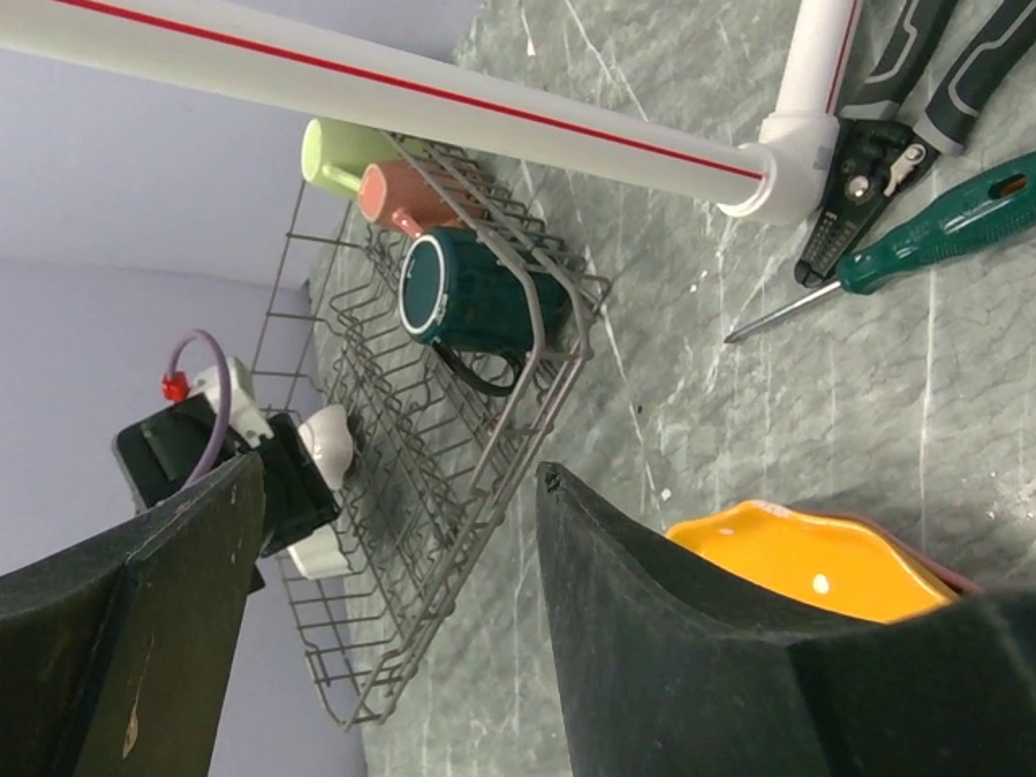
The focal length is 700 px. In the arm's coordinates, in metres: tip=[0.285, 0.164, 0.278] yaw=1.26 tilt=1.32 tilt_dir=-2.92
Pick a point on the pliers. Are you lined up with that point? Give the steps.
Pliers: pixel (865, 162)
Spot straight below the gripper: (1024, 468)
Gap right in the picture ≈ -0.043 m
Gap up in the picture ≈ 0.136 m
Picture right, in the arm's axes = (cos(yaw), sin(yaw)) = (cos(1.26), sin(1.26)) = (0.306, 0.952)
Picture up, in the arm's axes = (-sin(yaw), cos(yaw)) = (-0.952, 0.306)
Move = gap right * picture right + gap up * picture up = -0.043 * (0.306, 0.952) + 0.136 * (-0.952, 0.306) = (-0.143, 0.001) m
New position = tip + move = (0.285, 0.164) + (-0.143, 0.001) = (0.142, 0.165) m
Length of the move = sqrt((-0.143)^2 + 0.001^2) = 0.143 m
Lined up (within 0.02 m)? 0.143 >= 0.02, so no
